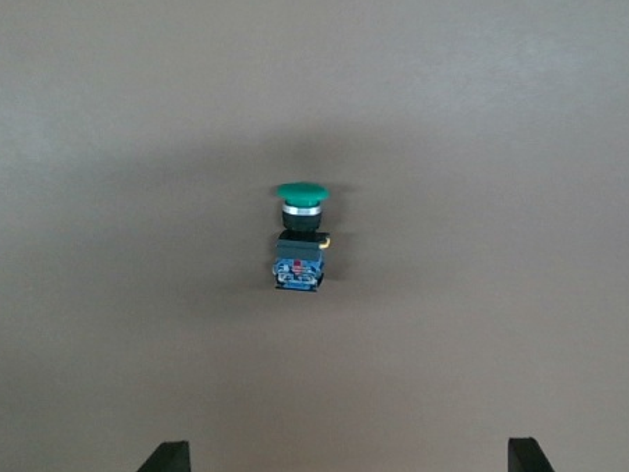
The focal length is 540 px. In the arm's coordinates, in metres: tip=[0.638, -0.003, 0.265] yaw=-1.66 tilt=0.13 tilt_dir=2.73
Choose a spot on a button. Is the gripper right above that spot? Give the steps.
Button: at (302, 195)
Going straight down, the gripper lands at: (382, 244)
Error right in the image: about -0.057 m
Error up in the image: about 0.044 m
Image right, in the arm's axes = (cos(yaw), sin(yaw)) = (cos(-1.66), sin(-1.66)) = (-0.089, -0.996)
Image up, in the arm's axes = (-sin(yaw), cos(yaw)) = (0.996, -0.089)
Move = error right * image right + error up * image up = -0.057 * (-0.089, -0.996) + 0.044 * (0.996, -0.089) = (0.049, 0.053) m
Goal = tip + move = (0.638, -0.003) + (0.049, 0.053) = (0.687, 0.050) m
Distance to move = sqrt(0.049^2 + 0.053^2) = 0.072 m
Lined up (within 0.02 m)? 0.072 >= 0.02, so no
